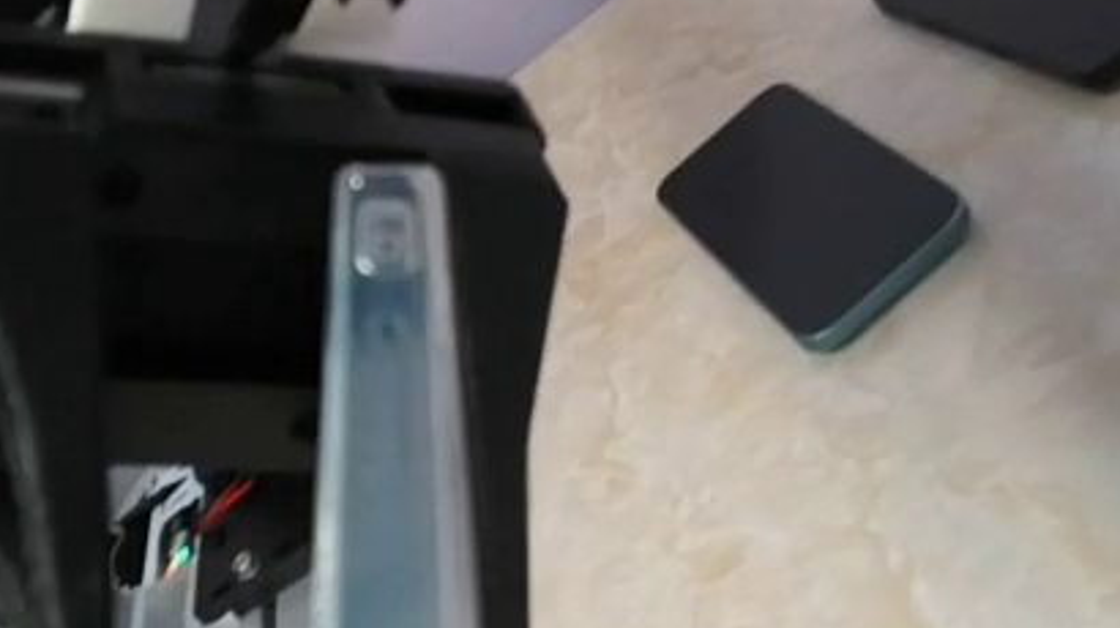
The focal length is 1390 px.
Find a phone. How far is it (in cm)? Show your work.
Location: (815, 217)
Endpoints: (740, 283), (881, 143)
Size in the image = sqrt((881 - 740)^2 + (283 - 143)^2) = 199 px
True size: about 7.1 cm
Depth = focal length * true size / size in the image = 1390 * 7.1 / 199 = 49.6 cm
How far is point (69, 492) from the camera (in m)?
0.156
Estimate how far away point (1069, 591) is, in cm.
31.5
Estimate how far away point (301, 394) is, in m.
0.223
